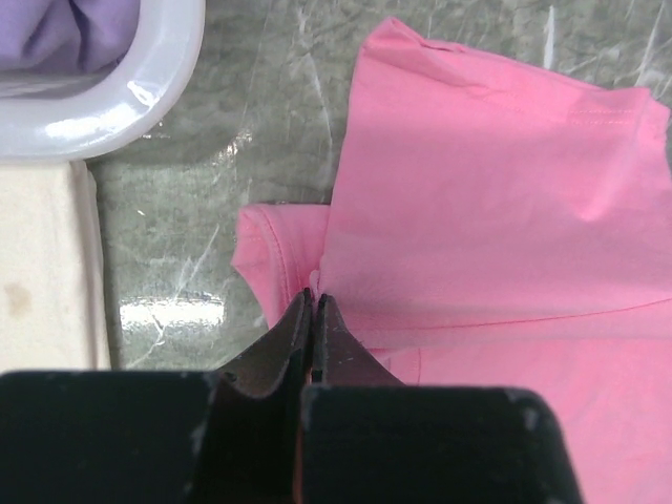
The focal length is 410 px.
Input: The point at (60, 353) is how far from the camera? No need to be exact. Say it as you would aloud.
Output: nineteen centimetres
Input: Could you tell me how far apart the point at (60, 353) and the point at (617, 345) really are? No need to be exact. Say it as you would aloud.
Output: thirty-two centimetres
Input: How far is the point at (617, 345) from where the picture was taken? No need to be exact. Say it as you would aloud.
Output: twenty-six centimetres
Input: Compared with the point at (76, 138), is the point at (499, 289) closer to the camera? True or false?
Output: false
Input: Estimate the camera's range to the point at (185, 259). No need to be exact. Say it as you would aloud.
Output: twenty-one centimetres
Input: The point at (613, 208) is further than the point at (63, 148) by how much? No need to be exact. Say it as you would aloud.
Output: thirteen centimetres
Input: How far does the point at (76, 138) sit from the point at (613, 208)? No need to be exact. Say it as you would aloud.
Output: twenty-five centimetres
